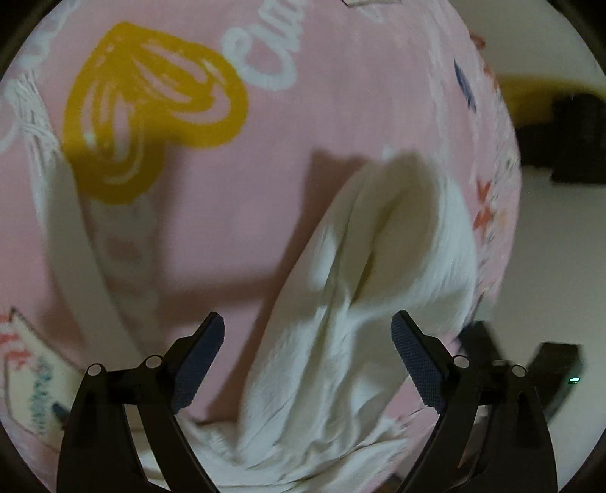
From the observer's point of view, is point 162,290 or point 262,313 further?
point 262,313

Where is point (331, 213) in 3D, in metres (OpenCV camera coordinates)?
(0.016, -0.022, 0.140)

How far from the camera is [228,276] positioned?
0.124 meters

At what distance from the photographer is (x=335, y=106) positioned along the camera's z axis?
139mm

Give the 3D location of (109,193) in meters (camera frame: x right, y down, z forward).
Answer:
(-0.093, -0.027, 0.079)

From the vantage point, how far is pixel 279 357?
139 mm

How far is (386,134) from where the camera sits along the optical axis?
6.76 inches

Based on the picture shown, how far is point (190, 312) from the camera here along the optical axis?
0.375 ft

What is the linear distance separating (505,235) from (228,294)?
82.6cm

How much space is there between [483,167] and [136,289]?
0.533 m

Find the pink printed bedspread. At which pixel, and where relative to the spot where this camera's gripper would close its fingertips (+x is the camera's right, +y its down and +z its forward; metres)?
(235,212), offset (-0.037, -0.054, -0.011)

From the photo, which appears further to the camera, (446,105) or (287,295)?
(446,105)

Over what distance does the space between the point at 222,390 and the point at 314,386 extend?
0.072 m

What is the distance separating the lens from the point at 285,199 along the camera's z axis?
134mm

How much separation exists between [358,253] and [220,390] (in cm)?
13.2

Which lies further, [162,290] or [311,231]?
[311,231]

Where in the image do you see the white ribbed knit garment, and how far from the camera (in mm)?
(341, 360), 175 mm

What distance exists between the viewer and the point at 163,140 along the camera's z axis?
3.51 inches

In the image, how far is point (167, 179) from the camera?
3.74 inches
